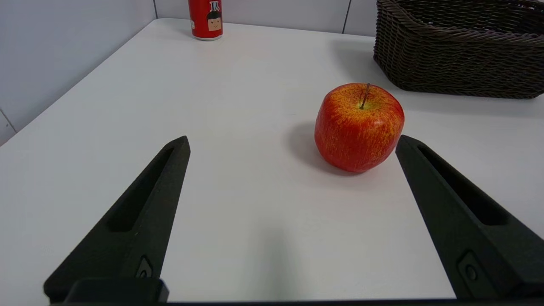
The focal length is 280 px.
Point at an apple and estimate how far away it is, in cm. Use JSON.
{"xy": [358, 127], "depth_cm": 22.3}
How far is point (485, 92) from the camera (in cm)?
40.2
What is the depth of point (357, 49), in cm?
52.1
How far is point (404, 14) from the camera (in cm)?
34.9
